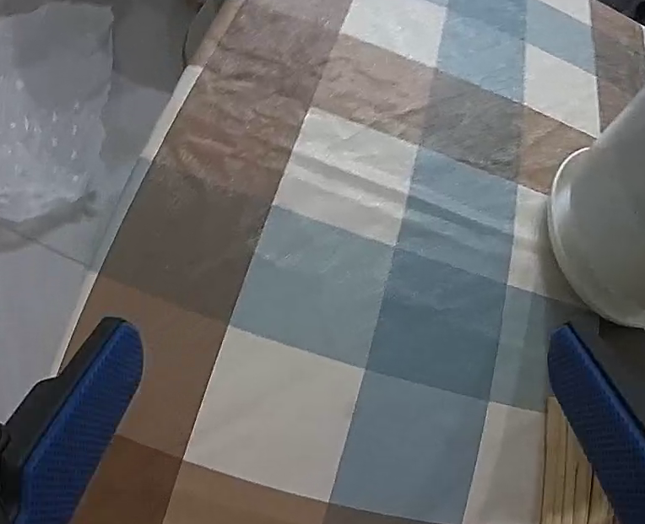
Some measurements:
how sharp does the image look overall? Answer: a bit soft and grainy
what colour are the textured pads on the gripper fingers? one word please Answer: blue
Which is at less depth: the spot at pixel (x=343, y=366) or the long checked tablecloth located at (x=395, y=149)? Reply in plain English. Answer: That's the spot at pixel (x=343, y=366).
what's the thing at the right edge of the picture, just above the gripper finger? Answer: a white rounded container
